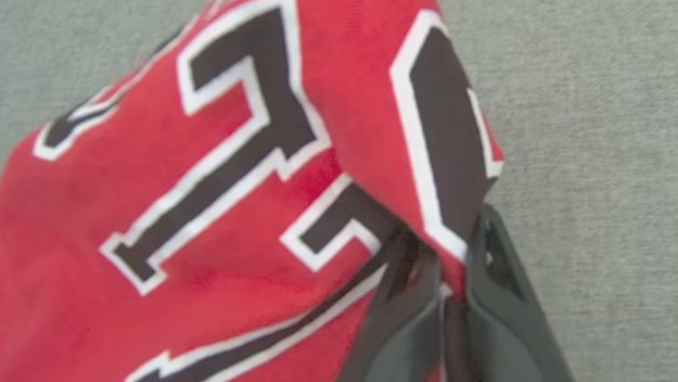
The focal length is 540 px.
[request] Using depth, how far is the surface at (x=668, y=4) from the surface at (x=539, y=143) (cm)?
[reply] 7 cm.
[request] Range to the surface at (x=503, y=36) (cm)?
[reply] 18 cm.
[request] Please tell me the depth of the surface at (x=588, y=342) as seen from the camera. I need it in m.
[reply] 0.14 m.
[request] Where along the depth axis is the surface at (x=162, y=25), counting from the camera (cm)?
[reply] 22 cm.
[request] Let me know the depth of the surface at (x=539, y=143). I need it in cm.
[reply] 16 cm.
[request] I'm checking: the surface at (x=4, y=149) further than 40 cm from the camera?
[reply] No.
